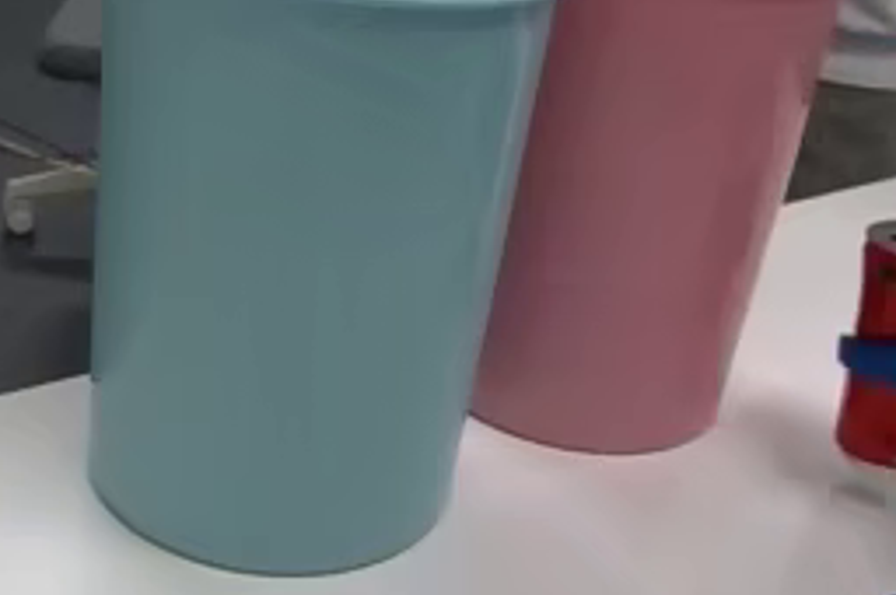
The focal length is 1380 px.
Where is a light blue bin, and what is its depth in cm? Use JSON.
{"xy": [309, 166], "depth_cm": 38.2}
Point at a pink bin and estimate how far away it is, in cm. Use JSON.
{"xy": [677, 89], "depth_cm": 48.2}
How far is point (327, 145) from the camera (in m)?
0.379
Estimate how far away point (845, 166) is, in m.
1.247
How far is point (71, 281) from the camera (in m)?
2.314
